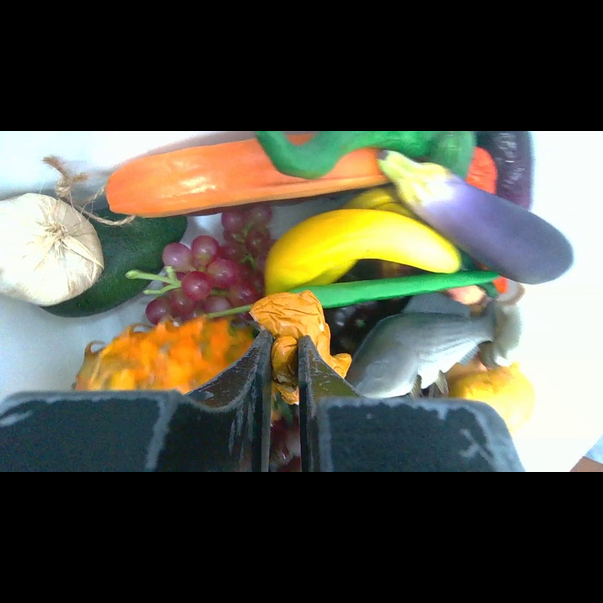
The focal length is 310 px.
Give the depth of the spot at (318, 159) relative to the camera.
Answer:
Somewhere near 127 millimetres.
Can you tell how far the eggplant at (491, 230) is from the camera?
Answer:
It's 207 millimetres away.
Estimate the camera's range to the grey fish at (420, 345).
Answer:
It's roughly 228 millimetres from the lens.
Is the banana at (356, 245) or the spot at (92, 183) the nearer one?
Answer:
The spot at (92, 183) is closer to the camera.
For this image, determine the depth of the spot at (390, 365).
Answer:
The spot at (390, 365) sits about 205 millimetres away.
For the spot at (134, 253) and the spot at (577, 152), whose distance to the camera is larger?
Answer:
Probably the spot at (577, 152).
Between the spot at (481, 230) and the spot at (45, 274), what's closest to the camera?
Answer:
The spot at (45, 274).
